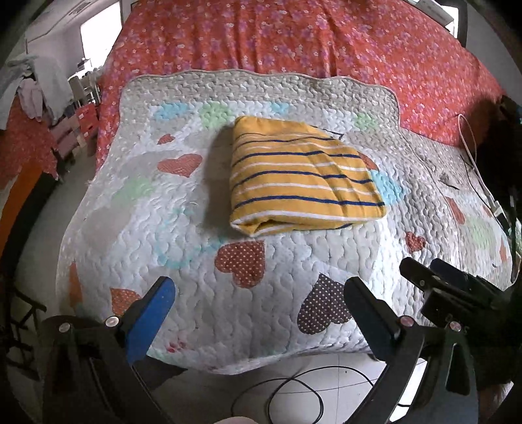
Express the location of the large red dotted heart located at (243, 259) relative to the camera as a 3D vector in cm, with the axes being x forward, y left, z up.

(23.3, 2.0, -4.7)

